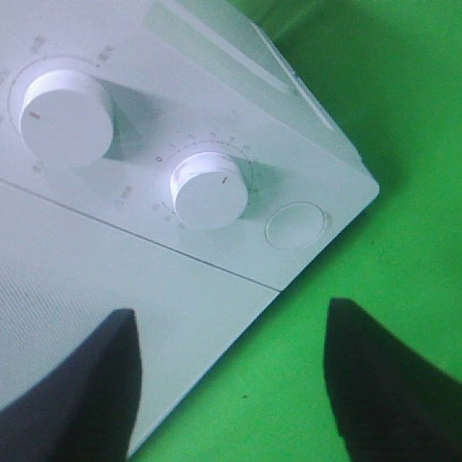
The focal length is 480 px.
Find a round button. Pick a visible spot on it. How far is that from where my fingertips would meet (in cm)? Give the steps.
Where the fingertips would meet: pixel (221, 338), depth: about 12.0 cm
Round button: pixel (295, 226), depth: about 26.6 cm
Ahead = object depth - fingertip depth = 26.6 - 12.0 = 14.6 cm
Right of the fingertips: about 4.1 cm
Down from the fingertips: about -2.4 cm
Straight-line distance = sqrt(ahead^2 + right^2 + down^2) = sqrt(14.6^2 + 4.1^2 + (-2.4)^2) = 15.4 cm
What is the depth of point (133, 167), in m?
0.225
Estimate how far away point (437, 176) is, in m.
0.250
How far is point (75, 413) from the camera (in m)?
0.075
